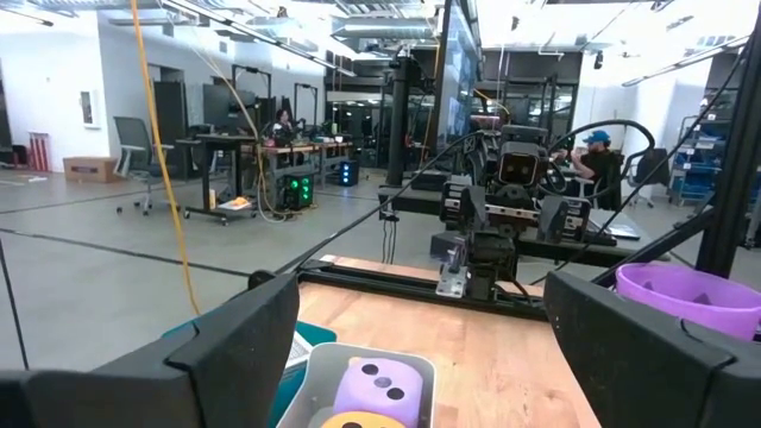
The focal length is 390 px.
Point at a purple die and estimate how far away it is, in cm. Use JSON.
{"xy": [382, 384], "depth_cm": 37.0}
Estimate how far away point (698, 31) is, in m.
4.766
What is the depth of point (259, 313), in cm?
8.2
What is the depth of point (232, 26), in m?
5.418
